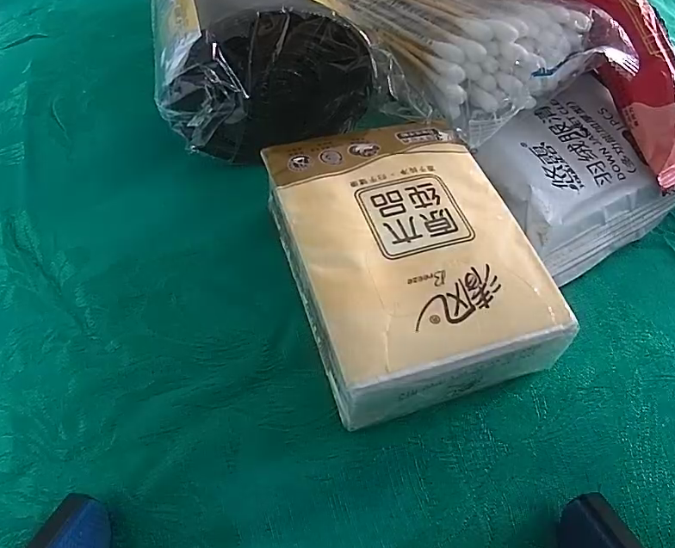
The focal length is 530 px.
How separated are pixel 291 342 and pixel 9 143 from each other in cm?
16.5

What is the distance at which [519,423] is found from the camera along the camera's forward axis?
126 millimetres

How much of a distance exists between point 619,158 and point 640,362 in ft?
0.243

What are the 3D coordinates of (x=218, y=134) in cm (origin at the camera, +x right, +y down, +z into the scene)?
(-3.8, -4.6, 16.5)

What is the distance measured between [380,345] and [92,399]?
0.079 meters

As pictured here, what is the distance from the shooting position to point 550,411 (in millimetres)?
127

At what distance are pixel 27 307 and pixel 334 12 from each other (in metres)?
0.131

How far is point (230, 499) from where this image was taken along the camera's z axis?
0.373 feet

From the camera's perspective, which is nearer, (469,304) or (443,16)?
(469,304)

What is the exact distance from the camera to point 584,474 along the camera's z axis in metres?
0.117

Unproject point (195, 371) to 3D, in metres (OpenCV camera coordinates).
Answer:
(-0.037, 0.025, 0.133)

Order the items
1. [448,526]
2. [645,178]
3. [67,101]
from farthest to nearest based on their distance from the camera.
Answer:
[67,101]
[645,178]
[448,526]

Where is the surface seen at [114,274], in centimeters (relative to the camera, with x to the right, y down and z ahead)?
(-6.8, -0.1, 15.3)

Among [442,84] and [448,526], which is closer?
[448,526]

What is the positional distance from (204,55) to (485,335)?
0.111m

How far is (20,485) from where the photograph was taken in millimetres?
112

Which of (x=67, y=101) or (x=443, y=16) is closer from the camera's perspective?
(x=443, y=16)

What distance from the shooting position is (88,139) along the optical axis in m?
0.194

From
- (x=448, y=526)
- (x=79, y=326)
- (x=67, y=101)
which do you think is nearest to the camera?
(x=448, y=526)

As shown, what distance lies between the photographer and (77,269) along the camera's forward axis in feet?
0.505

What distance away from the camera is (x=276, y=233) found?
6.35 inches

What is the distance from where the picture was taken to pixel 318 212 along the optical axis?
13.3cm

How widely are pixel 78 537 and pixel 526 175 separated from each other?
0.157 m
